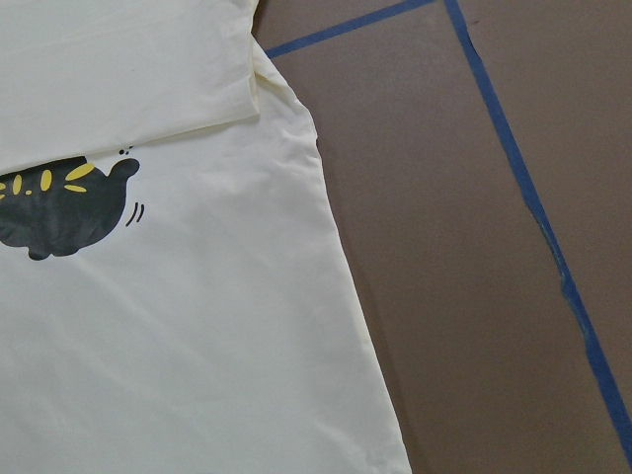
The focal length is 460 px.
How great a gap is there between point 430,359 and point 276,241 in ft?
0.447

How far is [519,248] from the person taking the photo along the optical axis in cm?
30.7

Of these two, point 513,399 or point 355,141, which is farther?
point 355,141

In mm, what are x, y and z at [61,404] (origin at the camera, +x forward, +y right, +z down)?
(340, -191, 126)

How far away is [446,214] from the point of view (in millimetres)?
323

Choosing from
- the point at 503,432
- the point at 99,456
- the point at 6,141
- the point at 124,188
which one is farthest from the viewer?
the point at 6,141

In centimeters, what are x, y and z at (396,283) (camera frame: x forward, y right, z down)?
(31.7, 5.5, 3.4)

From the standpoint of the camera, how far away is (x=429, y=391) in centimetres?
29.4

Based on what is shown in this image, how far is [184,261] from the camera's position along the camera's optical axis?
0.352 meters

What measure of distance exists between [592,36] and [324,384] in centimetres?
32.0

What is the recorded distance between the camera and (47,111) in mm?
422

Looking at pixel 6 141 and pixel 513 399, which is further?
pixel 6 141

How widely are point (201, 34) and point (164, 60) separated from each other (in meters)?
0.042

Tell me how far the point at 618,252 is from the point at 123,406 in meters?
0.354

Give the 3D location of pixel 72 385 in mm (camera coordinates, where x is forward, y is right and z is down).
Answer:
(342, -184, 113)

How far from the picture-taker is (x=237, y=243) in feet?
1.141

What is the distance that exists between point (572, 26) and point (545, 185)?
132mm

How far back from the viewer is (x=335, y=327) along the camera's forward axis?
0.314m

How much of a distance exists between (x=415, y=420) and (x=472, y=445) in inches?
1.44

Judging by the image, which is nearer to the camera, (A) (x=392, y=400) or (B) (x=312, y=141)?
(A) (x=392, y=400)

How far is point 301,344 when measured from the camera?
316mm

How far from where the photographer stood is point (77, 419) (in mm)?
334

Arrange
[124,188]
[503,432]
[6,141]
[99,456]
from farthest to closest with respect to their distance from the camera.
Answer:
[6,141]
[124,188]
[99,456]
[503,432]
